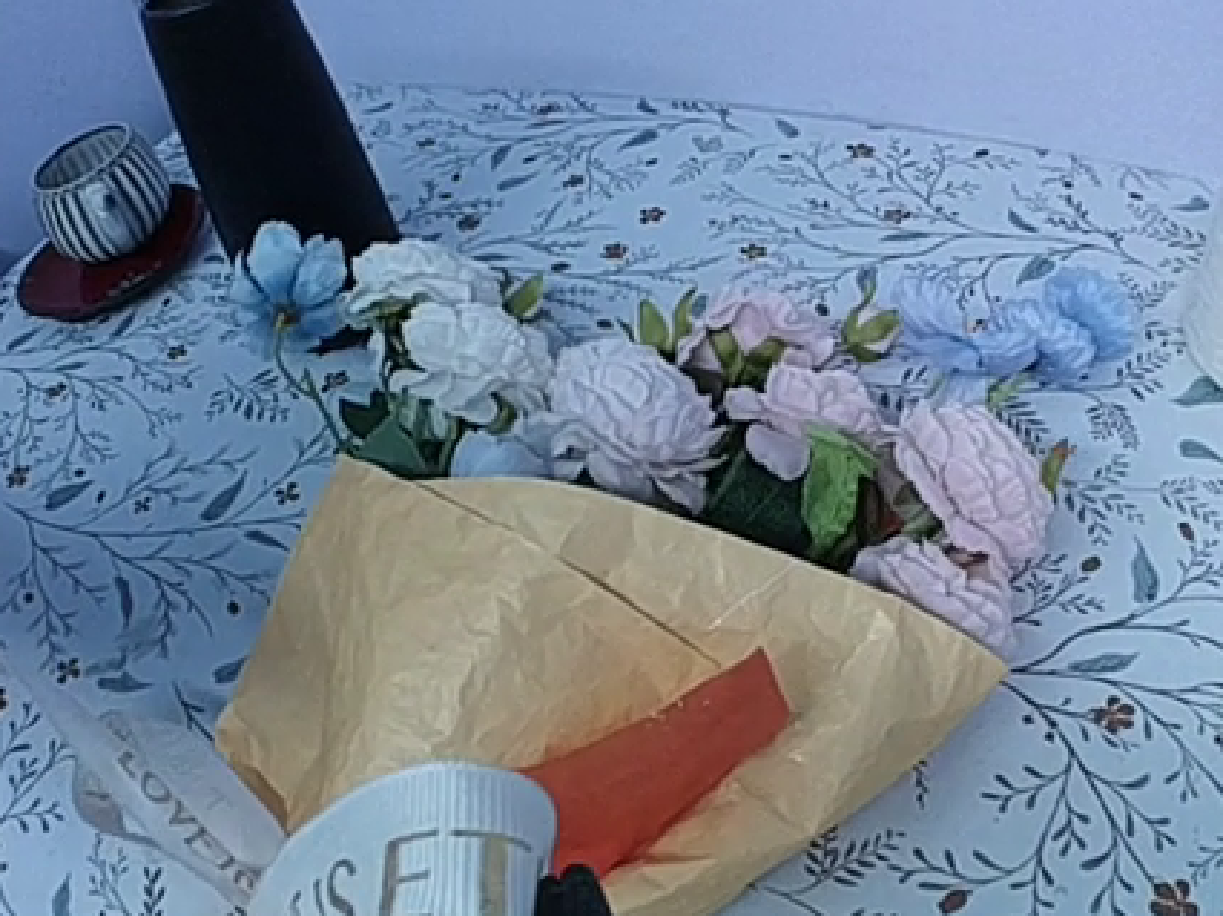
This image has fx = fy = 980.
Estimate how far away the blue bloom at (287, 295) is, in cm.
47.6
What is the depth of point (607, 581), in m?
0.29
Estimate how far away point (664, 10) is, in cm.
63.1
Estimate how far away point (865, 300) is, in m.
0.48
